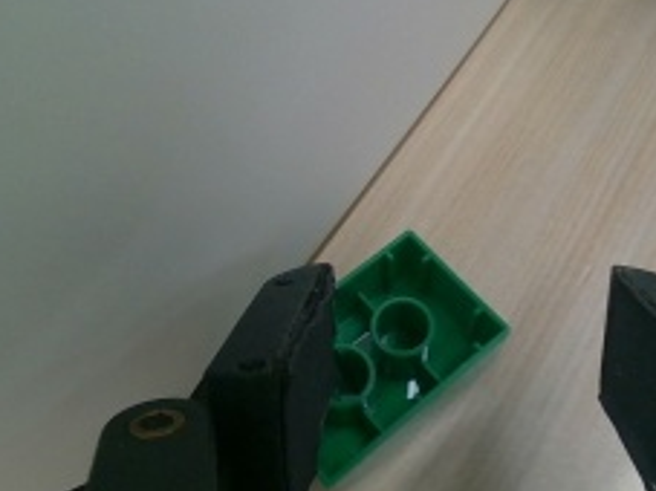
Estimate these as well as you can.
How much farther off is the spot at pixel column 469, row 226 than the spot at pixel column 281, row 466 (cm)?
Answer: 8.7 centimeters.
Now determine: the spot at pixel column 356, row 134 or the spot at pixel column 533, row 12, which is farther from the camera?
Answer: The spot at pixel column 533, row 12.
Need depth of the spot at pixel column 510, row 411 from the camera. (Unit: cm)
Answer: 13.8 centimeters.
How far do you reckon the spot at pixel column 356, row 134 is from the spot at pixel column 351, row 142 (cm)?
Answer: 0.3 centimeters.
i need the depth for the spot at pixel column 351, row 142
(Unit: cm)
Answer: 16.9 centimeters.
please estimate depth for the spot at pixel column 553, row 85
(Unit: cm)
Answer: 18.5 centimeters.
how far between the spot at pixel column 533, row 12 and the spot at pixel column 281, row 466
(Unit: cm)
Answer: 17.7 centimeters.
